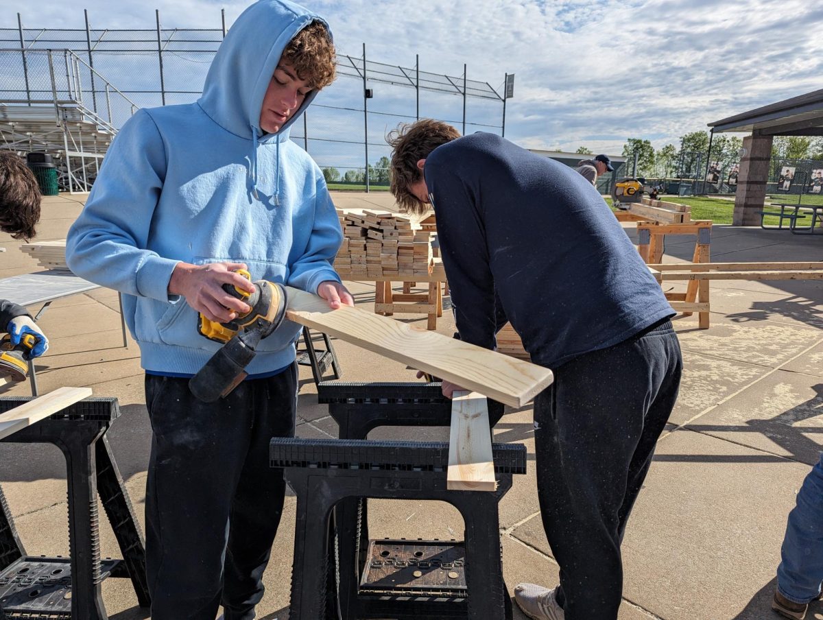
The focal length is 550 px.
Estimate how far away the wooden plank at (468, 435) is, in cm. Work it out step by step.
Opposite edges: (471, 392), (471, 490)
Physical size ≈ 23.9 cm
Apparent size = 490 − 392 = 98 px
Distance = focal length × physical size / apparent size = 550 × 23.9 / 98 = 134.1 cm
